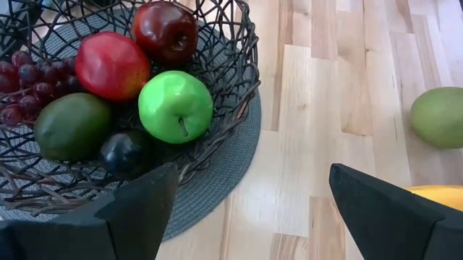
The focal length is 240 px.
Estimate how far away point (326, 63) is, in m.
0.377
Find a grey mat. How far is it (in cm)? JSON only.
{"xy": [218, 180], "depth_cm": 29.9}
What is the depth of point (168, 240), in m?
0.273
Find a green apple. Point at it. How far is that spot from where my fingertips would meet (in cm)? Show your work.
Where the fingertips would meet: pixel (255, 173), depth ≈ 11.0 cm
Green apple: pixel (175, 106), depth ≈ 23.6 cm
Forward = object depth - fingertip depth = 23.6 - 11.0 = 12.6 cm
Right of the fingertips ≈ -6.9 cm
Down from the fingertips ≈ -4.5 cm
Total distance = √(forward² + right² + down²) = √(12.6² + (-6.9)² + (-4.5)²) = 15.1 cm
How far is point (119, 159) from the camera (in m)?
0.247
